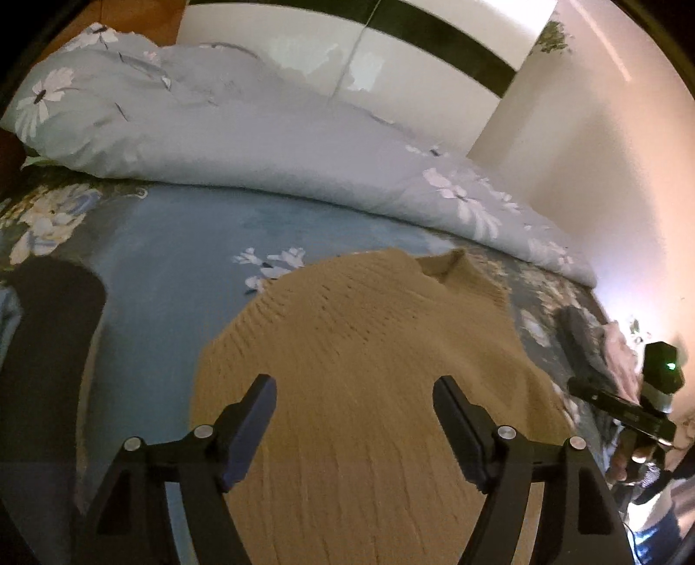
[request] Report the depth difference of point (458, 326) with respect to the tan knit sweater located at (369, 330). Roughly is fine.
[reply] Point (458, 326) is 6cm farther back.
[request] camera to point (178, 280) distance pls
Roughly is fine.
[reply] The depth is 23cm.
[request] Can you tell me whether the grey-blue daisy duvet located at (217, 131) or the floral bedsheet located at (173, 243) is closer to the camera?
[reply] The floral bedsheet is closer.
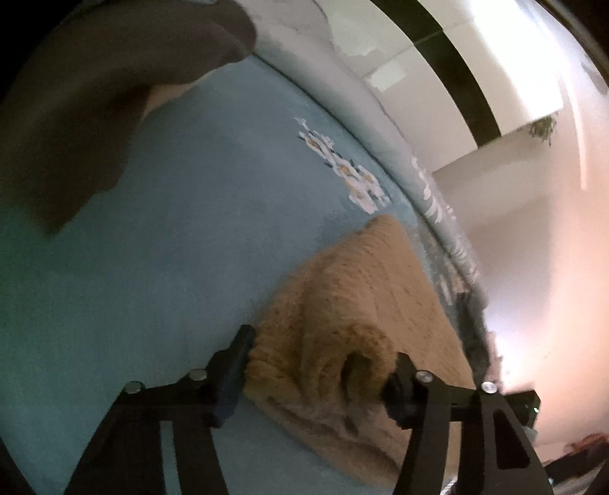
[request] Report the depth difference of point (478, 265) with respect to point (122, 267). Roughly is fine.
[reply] Point (478, 265) is 85cm farther back.
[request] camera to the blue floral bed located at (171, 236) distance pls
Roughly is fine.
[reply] The depth is 12cm.
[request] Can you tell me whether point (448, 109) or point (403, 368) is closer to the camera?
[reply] Point (403, 368) is closer.
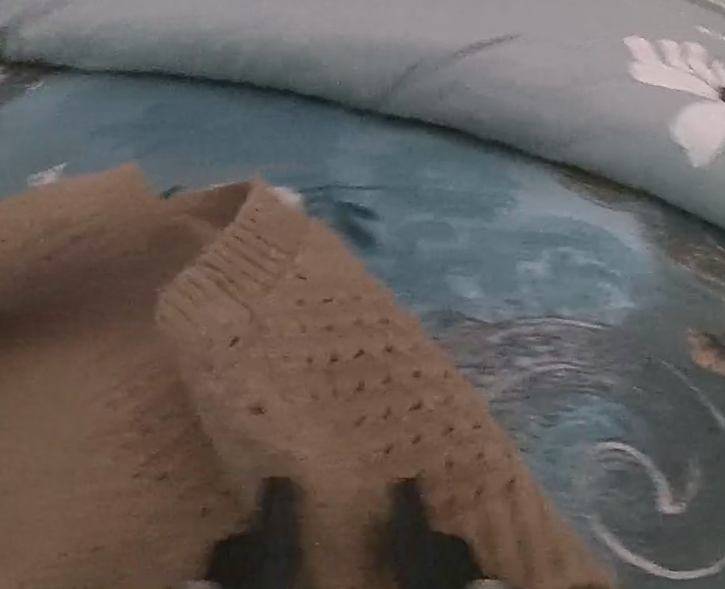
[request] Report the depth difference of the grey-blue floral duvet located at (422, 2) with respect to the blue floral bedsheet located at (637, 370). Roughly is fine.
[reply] The grey-blue floral duvet located at (422, 2) is 17cm farther back.
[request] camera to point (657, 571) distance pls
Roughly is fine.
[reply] The depth is 13cm.
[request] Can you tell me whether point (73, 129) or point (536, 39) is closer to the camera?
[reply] Point (536, 39) is closer.
